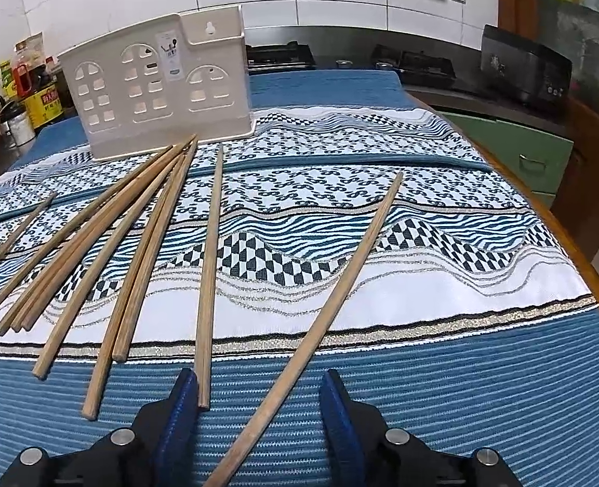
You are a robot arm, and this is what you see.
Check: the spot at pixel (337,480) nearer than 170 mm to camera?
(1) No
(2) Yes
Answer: 2
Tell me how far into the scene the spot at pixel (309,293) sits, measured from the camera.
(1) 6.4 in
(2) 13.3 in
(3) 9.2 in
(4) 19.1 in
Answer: 1
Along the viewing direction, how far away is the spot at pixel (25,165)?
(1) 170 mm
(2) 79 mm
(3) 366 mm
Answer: 3
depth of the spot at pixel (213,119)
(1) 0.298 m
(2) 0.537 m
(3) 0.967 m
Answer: 1
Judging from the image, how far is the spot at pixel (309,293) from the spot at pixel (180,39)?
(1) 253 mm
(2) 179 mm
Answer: 1
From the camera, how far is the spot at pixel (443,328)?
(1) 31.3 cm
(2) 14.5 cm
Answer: 2
